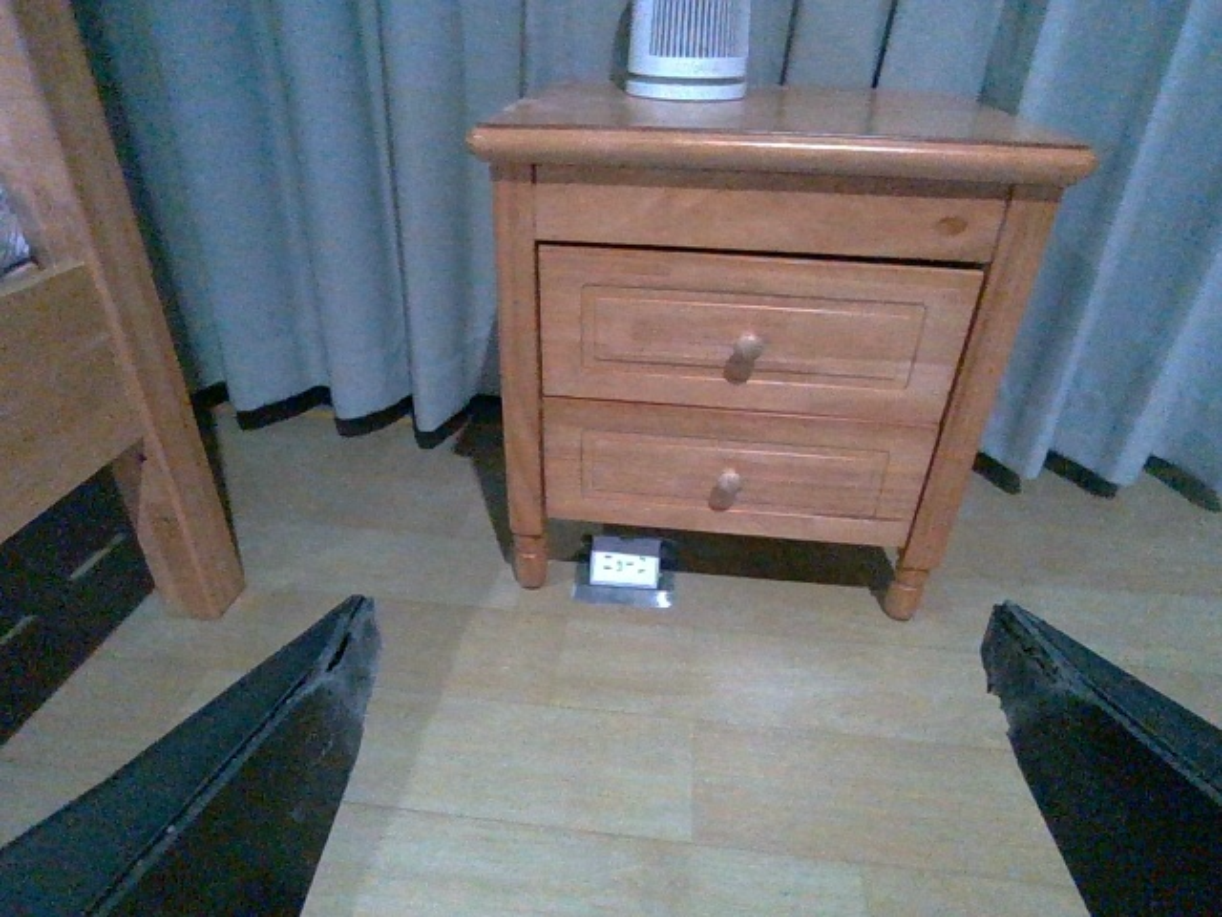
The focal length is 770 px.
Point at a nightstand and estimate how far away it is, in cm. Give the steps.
Pixel: (766, 291)
Opposite edges: (500, 320), (1002, 364)
Span in pixels = sqrt((1002 - 500)^2 + (364 - 320)^2) = 504 px
Physical span ≈ 41.9 cm
Depth = focal length * physical span / span in pixels = 770 * 41.9 / 504 = 64.0 cm
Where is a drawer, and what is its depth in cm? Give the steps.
Pixel: (749, 333)
Opposite edges: (540, 320), (961, 348)
Span in pixels = sqrt((961 - 540)^2 + (348 - 320)^2) = 422 px
Physical span ≈ 35.4 cm
Depth = focal length * physical span / span in pixels = 770 * 35.4 / 422 = 64.6 cm
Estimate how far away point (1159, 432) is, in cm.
97.4
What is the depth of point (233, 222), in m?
0.89
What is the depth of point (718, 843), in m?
0.62
